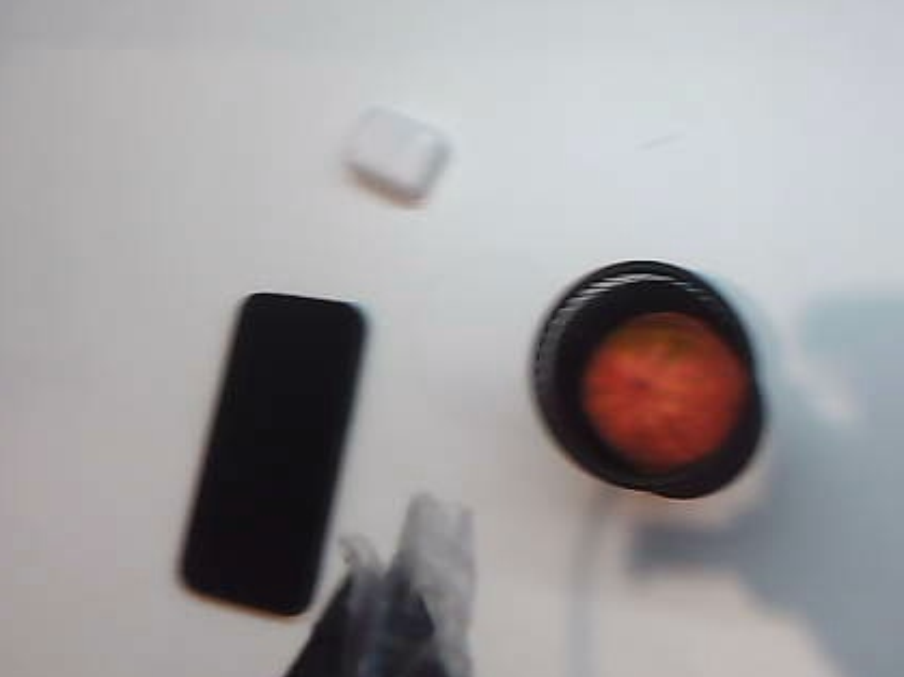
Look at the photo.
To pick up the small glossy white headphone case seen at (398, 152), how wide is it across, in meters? 0.059 m
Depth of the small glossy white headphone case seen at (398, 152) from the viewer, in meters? 0.558 m
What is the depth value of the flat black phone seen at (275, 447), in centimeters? 52.9 cm
